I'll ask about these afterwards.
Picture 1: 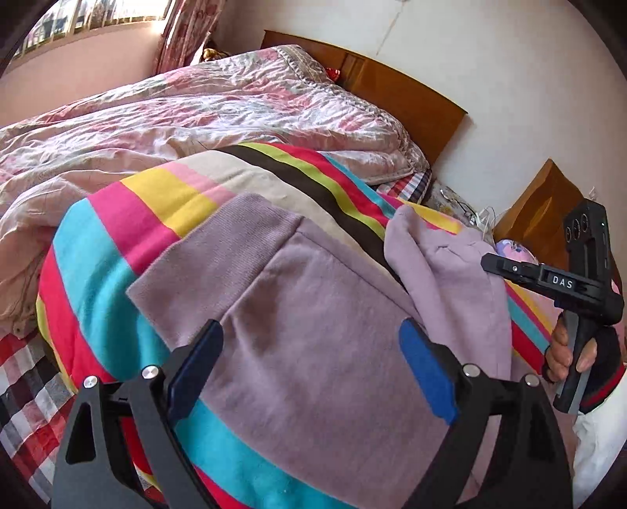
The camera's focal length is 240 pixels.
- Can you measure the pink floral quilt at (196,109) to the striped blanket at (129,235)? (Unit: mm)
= 791
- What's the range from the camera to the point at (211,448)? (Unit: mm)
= 105
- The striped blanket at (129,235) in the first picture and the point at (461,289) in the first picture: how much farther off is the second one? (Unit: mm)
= 57
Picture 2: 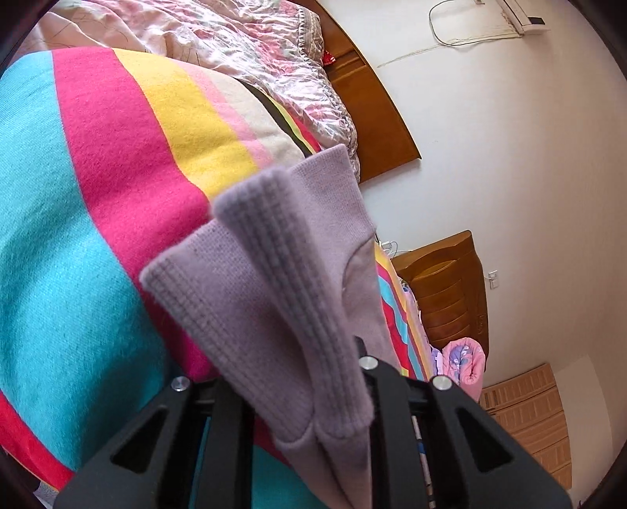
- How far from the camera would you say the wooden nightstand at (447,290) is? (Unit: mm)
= 1570
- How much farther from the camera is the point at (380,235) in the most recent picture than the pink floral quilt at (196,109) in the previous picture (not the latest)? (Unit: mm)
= 1007
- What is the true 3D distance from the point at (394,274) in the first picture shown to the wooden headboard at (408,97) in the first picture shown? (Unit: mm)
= 1406
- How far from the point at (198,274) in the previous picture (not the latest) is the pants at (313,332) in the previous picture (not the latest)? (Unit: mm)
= 85
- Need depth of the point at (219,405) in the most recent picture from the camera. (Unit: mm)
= 59
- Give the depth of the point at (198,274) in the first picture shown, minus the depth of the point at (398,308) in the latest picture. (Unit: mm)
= -315
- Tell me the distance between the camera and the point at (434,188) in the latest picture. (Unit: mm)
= 1423
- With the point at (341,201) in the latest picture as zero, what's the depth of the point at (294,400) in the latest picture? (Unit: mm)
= -65
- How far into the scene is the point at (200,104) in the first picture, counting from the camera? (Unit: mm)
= 728
